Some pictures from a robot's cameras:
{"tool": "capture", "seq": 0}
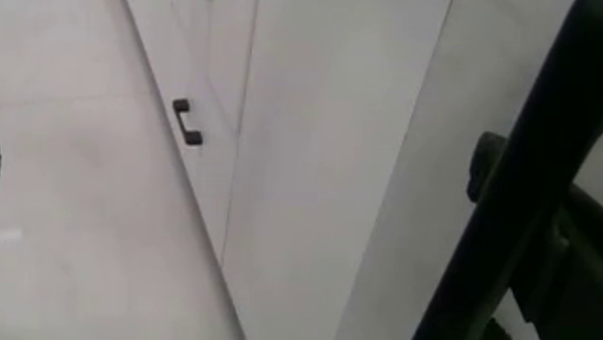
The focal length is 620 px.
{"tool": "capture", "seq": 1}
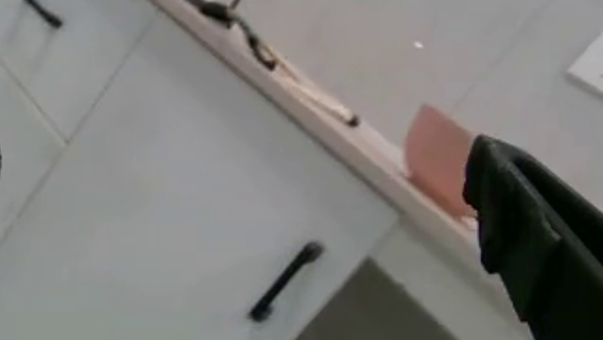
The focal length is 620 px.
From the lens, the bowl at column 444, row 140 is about 25.1 in away.
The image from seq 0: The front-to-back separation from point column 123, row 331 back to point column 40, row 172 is 8.1 in.
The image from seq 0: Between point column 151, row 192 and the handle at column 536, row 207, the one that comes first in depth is the handle at column 536, row 207.
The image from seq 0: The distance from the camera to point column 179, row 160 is 41.7 in.
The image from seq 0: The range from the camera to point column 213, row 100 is 30.1 in.
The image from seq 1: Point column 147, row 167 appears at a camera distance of 28.4 in.
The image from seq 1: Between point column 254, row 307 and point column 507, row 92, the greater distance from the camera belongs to point column 507, row 92.
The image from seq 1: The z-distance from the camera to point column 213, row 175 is 26.8 in.
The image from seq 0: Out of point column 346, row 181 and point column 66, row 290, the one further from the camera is point column 66, row 290.
